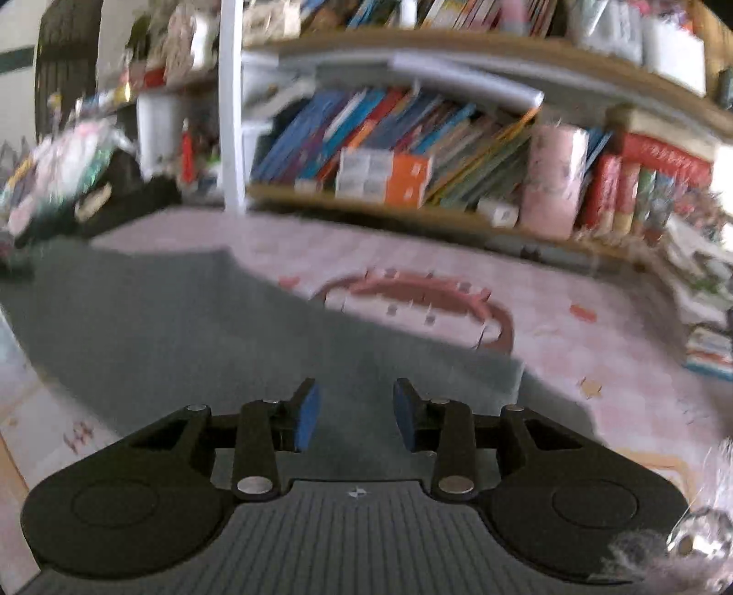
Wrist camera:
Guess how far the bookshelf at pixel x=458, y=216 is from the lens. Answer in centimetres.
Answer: 49.1 cm or so.
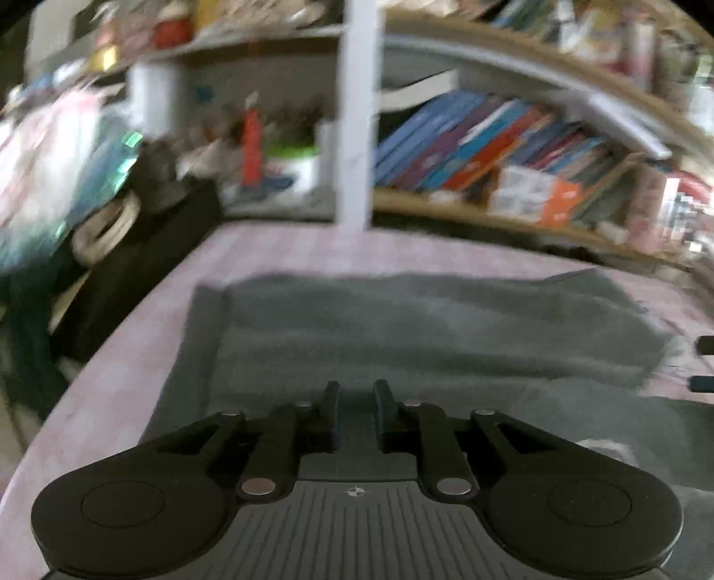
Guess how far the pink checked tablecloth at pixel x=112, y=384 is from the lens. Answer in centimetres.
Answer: 19.5 cm or so.
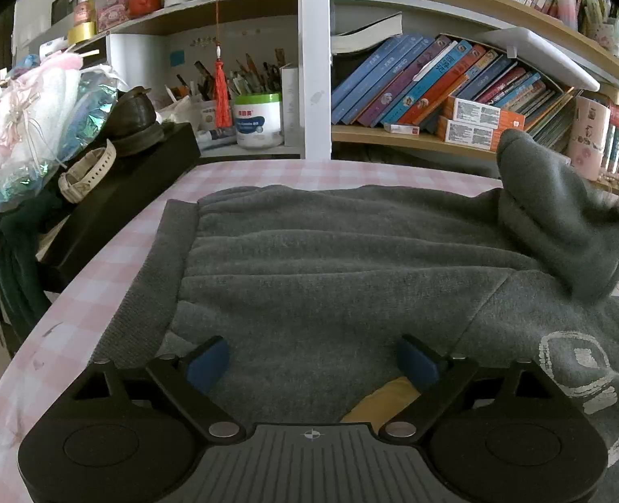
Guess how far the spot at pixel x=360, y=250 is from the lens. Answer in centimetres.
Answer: 17.4 cm or so.
